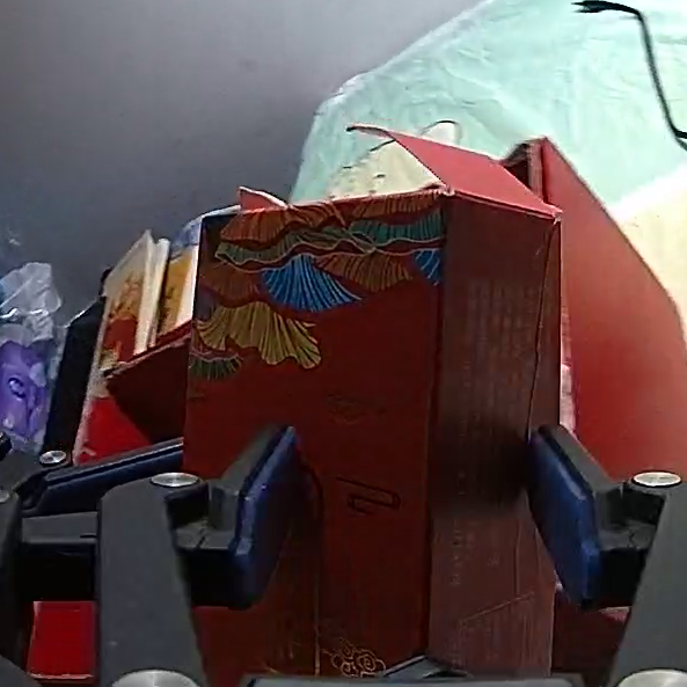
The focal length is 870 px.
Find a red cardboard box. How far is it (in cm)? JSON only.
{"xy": [397, 324], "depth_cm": 12.2}
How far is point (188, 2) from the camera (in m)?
0.794
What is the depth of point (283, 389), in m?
0.134
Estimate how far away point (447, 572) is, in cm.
11.6
